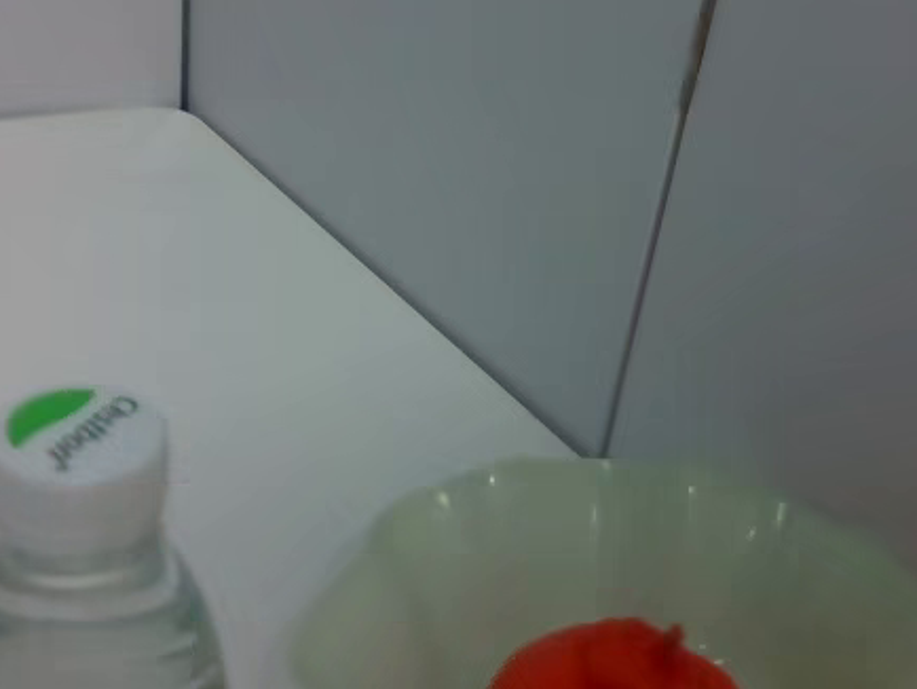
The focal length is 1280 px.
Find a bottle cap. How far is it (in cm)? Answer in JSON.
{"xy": [75, 455], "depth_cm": 22.7}
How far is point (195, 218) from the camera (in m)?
0.679
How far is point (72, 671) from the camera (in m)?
0.243
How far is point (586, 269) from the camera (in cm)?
52.5
